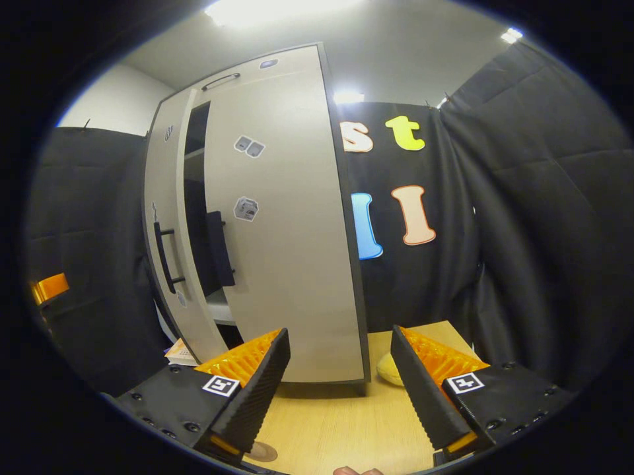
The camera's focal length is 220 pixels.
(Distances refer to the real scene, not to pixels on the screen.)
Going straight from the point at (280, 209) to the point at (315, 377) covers 43.0cm.
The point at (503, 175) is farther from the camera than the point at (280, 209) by 21.8cm.
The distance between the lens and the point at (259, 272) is 35.2cm.
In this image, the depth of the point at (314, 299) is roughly 35.9cm.
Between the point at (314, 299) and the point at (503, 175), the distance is 87.7cm.
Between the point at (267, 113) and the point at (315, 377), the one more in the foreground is the point at (267, 113).
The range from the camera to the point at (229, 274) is 32.5cm.
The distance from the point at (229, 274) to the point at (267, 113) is 33.0cm.
